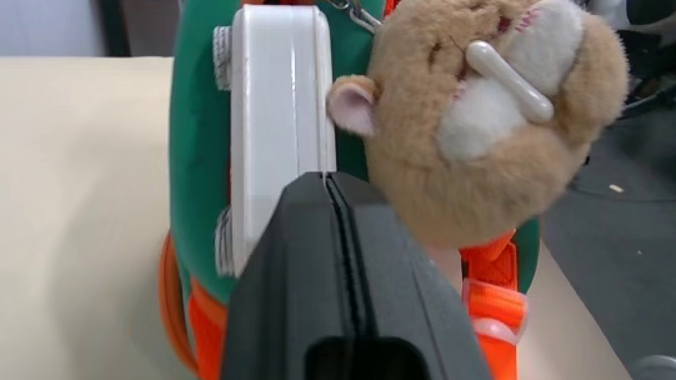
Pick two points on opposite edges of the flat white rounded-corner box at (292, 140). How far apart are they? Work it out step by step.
Physical size ≈ 2.5 cm
Edge pixels: (231, 140), (334, 140)
Apparent size = 334 - 231 = 103 px
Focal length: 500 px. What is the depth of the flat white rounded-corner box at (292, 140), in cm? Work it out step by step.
Depth = focal length · physical size / apparent size = 500 · 2.5 / 103 = 12.1 cm
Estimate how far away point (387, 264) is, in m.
0.066
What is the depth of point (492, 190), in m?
0.119
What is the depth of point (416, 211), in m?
0.126
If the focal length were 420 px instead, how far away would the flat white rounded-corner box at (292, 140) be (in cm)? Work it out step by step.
Depth = focal length · physical size / apparent size = 420 · 2.5 / 103 = 10.2 cm
